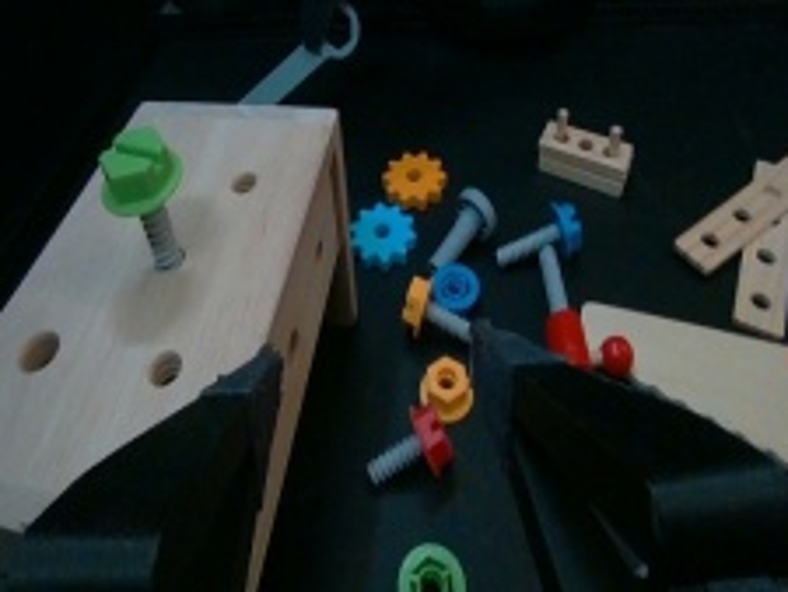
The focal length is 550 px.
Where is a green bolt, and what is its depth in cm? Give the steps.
Pixel: (432, 576)
Edge pixels: (397, 588), (464, 588)
Size in the image = 464 - 397 = 67 px
Real size: about 3.1 cm
Depth = focal length * real size / size in the image = 550 * 3.1 / 67 = 25.4 cm
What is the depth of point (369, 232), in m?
0.404
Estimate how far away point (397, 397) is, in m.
0.334
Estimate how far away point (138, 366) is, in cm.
20.7
